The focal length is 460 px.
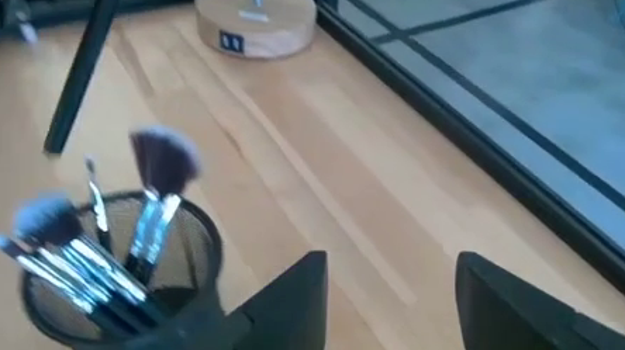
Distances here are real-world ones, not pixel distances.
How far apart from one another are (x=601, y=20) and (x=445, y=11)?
3.730ft

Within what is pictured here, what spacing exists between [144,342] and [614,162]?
2.280 m

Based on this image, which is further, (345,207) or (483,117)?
(483,117)

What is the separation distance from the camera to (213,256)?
0.786 ft

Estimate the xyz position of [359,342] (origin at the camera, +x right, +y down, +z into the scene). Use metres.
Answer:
(0.033, 0.117, 0.313)

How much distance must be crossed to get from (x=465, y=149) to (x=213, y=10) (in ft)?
1.087

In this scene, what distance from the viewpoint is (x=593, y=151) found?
2.018 metres

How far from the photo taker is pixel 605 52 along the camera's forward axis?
2.706 metres

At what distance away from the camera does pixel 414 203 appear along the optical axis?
410 millimetres

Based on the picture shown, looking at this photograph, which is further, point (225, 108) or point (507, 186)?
point (225, 108)

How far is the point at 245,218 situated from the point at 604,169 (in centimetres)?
205.8

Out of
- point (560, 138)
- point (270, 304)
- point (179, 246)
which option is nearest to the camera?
point (270, 304)

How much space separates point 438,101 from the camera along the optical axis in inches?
19.49

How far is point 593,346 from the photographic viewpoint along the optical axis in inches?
2.30

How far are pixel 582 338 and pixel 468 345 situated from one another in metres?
0.034

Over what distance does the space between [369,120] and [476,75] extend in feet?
6.968

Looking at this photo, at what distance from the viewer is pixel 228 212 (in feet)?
1.275

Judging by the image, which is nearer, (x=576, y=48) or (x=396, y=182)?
(x=396, y=182)

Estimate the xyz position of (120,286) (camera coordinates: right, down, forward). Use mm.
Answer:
(-100, 58, 245)

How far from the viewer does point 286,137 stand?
1.513ft

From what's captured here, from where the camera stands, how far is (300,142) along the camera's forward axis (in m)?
0.458

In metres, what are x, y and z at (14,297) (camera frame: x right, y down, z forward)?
(-0.202, 0.084, 0.324)

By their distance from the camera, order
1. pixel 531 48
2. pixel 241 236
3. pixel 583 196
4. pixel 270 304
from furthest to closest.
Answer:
pixel 531 48
pixel 583 196
pixel 241 236
pixel 270 304
